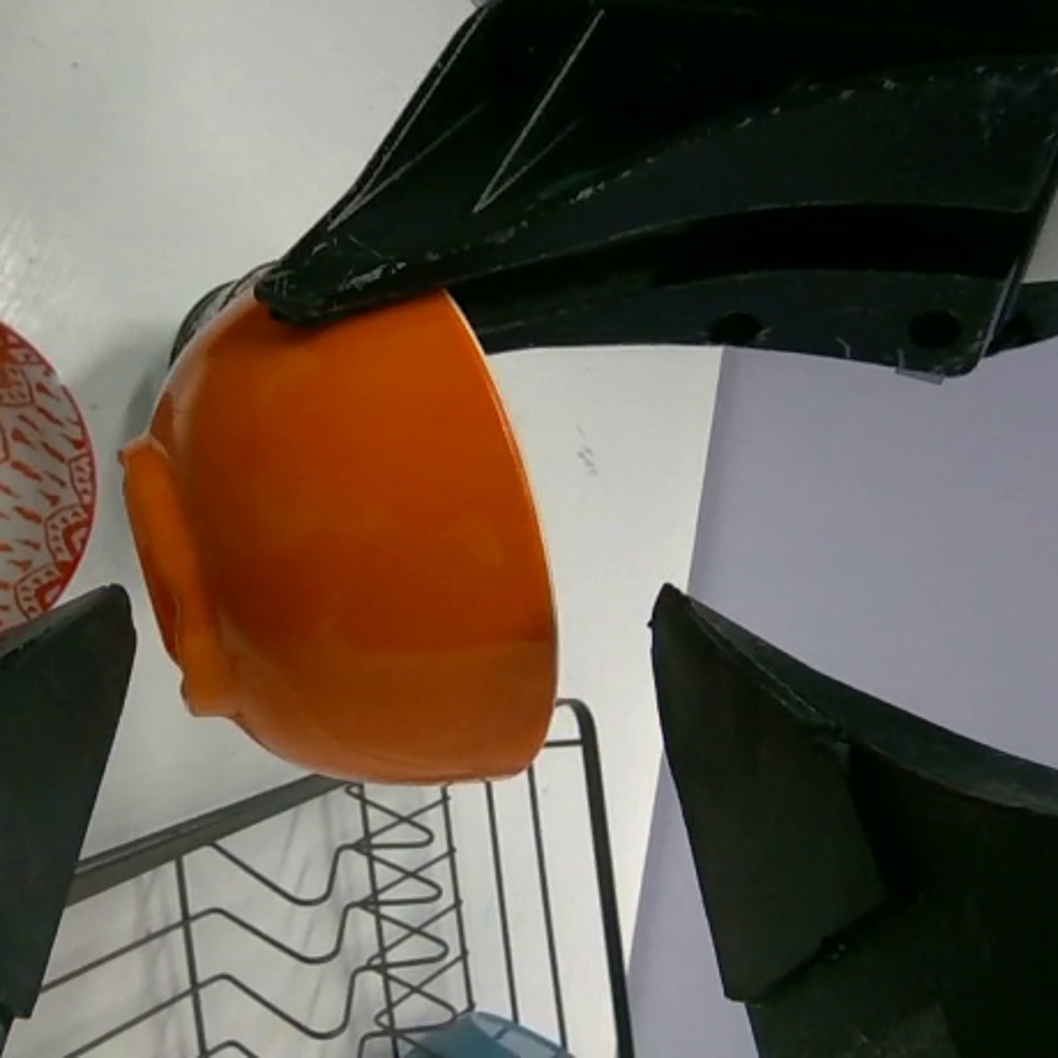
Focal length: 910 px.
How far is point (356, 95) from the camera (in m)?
0.550
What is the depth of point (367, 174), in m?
0.161
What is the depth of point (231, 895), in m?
0.431
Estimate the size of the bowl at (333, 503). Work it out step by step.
True span ≈ 8.2 cm
Edges: (285, 325), (398, 779)
Apparent span = √((398 − 285)² + (779 − 325)²) = 468 px
